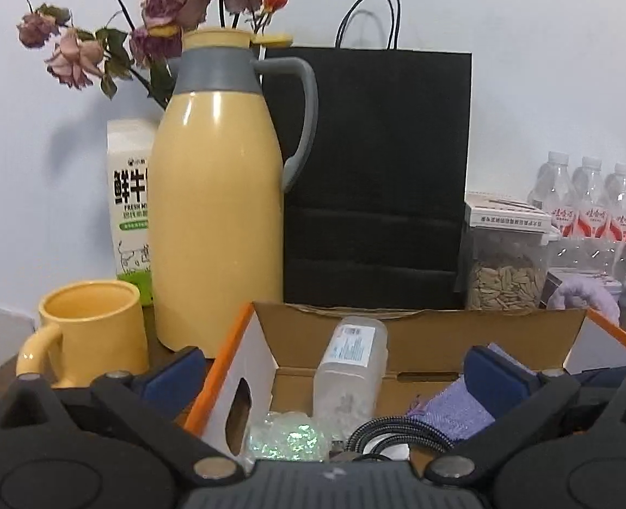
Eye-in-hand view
i need the depth for pixel [155, 389]
Answer: It's 10.7 centimeters away.
Quick one: pixel [64, 238] nearer the lens than pixel [428, 392]?
Answer: No.
So how far away from us is pixel [142, 259] in this picture?
Answer: Looks like 46.6 centimeters.
What's the z-distance of pixel [445, 149] from the camera?
Answer: It's roughly 43.6 centimeters from the lens.
What's the camera depth reading for pixel [112, 109]?
Answer: About 59.7 centimeters.
Where along the depth axis is pixel [17, 80], counting from the camera?
Answer: 60.7 centimeters.
